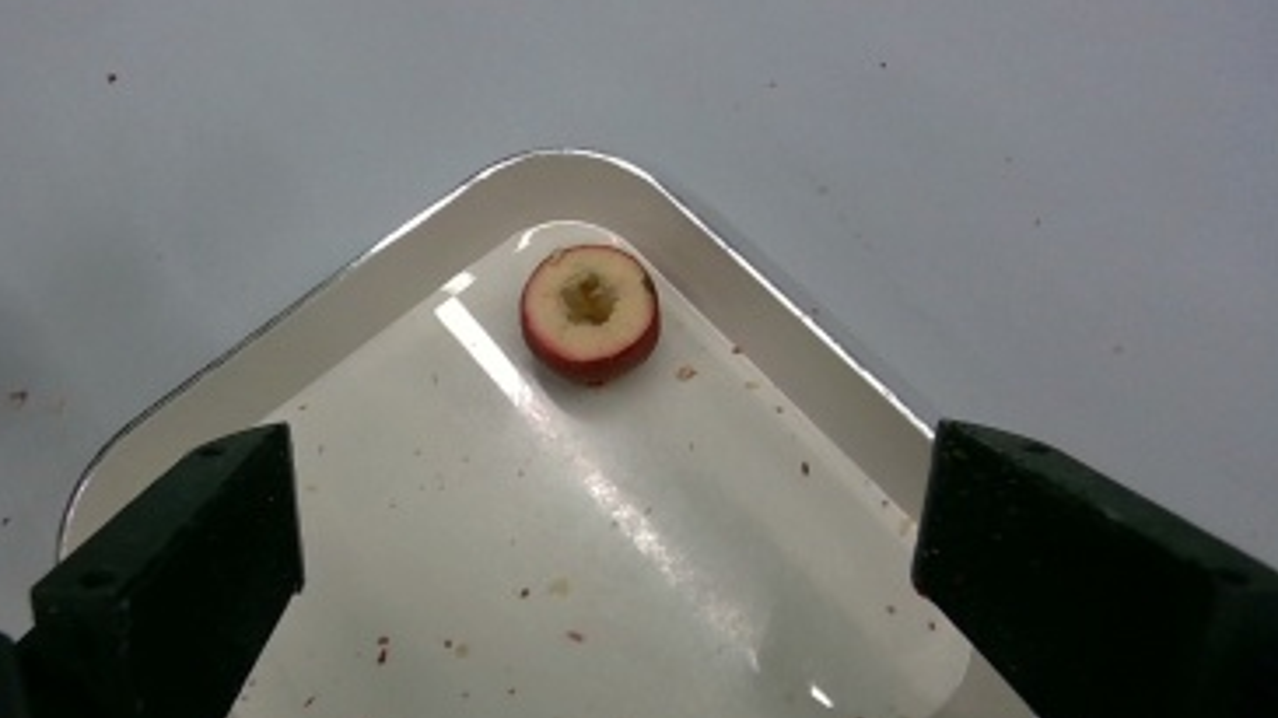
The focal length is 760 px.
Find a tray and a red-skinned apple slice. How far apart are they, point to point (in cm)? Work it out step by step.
Tray: at (607, 635), depth ≈ 14.9 cm
Red-skinned apple slice: at (586, 306), depth ≈ 15.9 cm
Difference across the image ≈ 6.6 cm
Depth difference = 15.9 - 14.9 = 1.0 cm
Total distance = √(difference across the image² + depth difference²) = √(6.6² + 1.0²) = 6.7 cm
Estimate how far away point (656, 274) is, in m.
0.176
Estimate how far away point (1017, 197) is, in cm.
17.6
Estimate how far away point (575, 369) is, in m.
0.153
